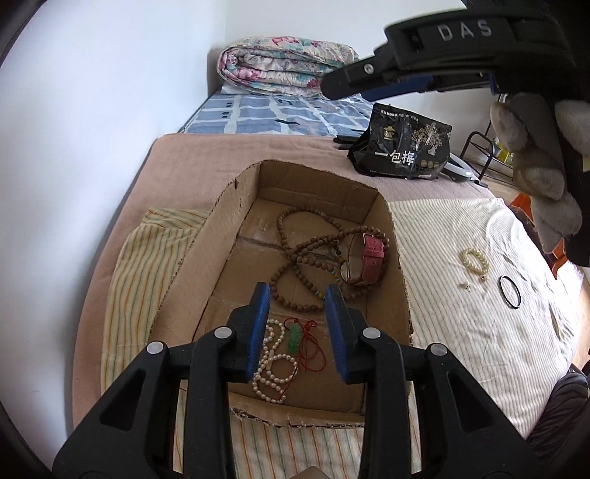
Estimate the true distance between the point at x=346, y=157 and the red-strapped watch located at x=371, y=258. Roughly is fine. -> The distance is about 34 cm.
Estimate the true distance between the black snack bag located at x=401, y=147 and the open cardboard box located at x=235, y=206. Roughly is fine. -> The distance is about 36 cm.
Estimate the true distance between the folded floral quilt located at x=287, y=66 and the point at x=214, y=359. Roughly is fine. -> The distance is about 116 cm.
